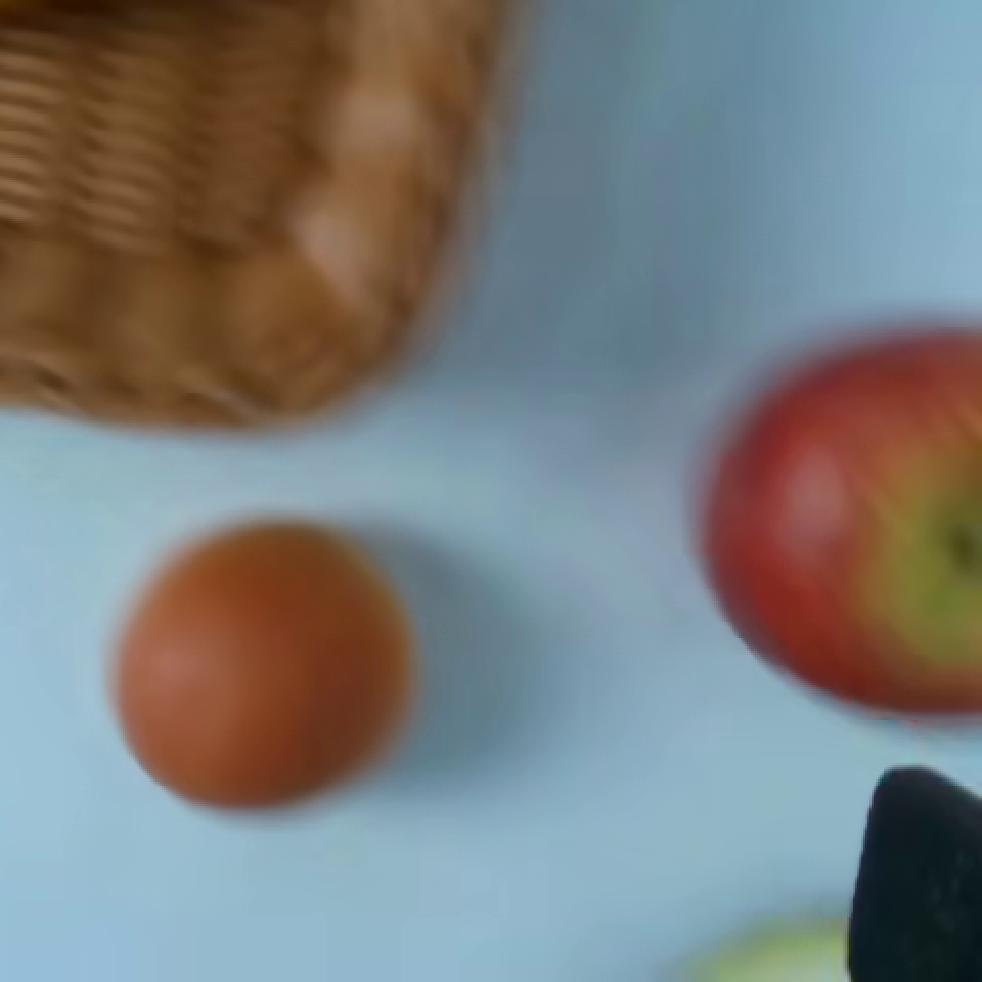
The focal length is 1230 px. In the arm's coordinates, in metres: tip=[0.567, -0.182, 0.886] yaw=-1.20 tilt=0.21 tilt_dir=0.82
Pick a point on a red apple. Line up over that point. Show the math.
Red apple: pixel (843, 512)
Going straight down, the gripper lands at: (410, 483)
Error right in the image ≈ 0.075 m
Error up in the image ≈ 0.008 m (measured in the arm's xy plane; from this camera angle, the point appears below the landing spot)
Image right, in the arm's axes = (cos(yaw), sin(yaw)) = (cos(-1.20), sin(-1.20)) = (0.362, -0.932)
Image up, in the arm's axes = (-sin(yaw), cos(yaw)) = (0.932, 0.362)
Move = error right × image right + error up × image up = 0.075 × (0.362, -0.932) + 0.008 × (0.932, 0.362) = (0.035, -0.067) m
Target = tip + move = (0.567, -0.182) + (0.035, -0.067) = (0.602, -0.249) m
Distance to move = √(0.035² + (-0.067)²) = 0.076 m
Lined up before the move (within 0.02 m)? 0.076 ≥ 0.02, so no
